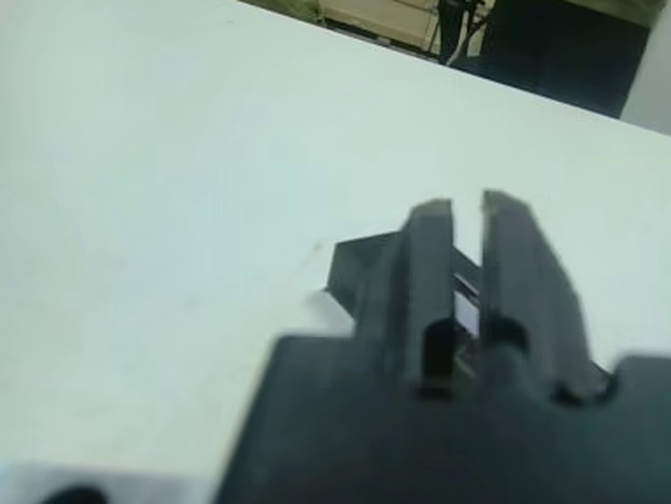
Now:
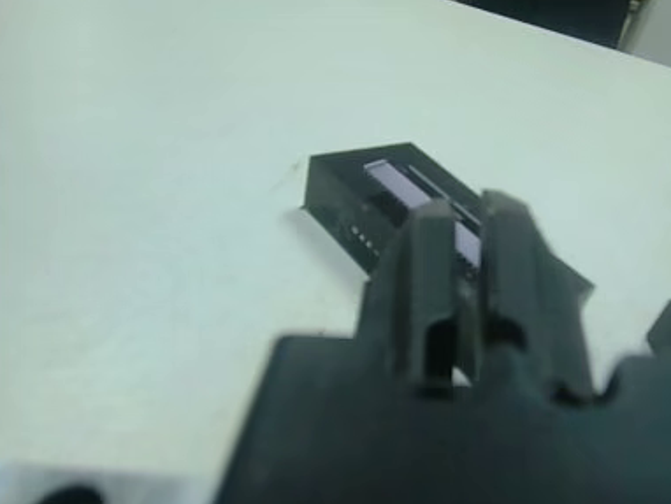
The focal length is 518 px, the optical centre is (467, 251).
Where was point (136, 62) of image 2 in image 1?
[162, 139]
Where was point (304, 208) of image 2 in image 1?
[327, 290]
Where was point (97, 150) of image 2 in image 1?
[128, 232]
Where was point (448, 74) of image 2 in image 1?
[456, 147]
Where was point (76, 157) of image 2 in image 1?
[107, 240]
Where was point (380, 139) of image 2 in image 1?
[394, 216]
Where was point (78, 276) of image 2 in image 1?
[112, 366]
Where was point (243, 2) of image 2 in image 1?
[262, 76]
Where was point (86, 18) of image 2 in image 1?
[114, 94]
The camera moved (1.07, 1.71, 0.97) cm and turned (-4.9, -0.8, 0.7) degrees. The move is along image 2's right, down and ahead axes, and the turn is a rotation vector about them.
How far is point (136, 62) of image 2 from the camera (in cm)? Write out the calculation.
Match in image 1: (162, 139)
Lens distortion: small
With the camera's turn undone = (162, 139) rotated by (4.9, 0.8, -0.7) degrees = (163, 97)
Disparity in y = 97 - 62 = 35 px
Pixels from centre = 97 - 251 = -154 px
Depth = (focal length * move down - pixels from centre * move ahead) / disparity = (518 * 1.71 - (-154) * 0.97) / 35 = (885.78 - (-149.38)) / 35 = 1035.16 / 35 = 29.6 cm
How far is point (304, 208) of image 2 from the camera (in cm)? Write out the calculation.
Match in image 1: (327, 290)
Lens distortion: small
With the camera's turn undone = (327, 290) rotated by (4.9, 0.8, -0.7) degrees = (335, 247)
Disparity in y = 247 - 208 = 39 px
Pixels from centre = 247 - 251 = -4 px
Depth = (focal length * move down - pixels from centre * move ahead) / disparity = (518 * 1.71 - (-4) * 0.97) / 39 = (885.78 - (-3.88)) / 39 = 889.66 / 39 = 22.8 cm
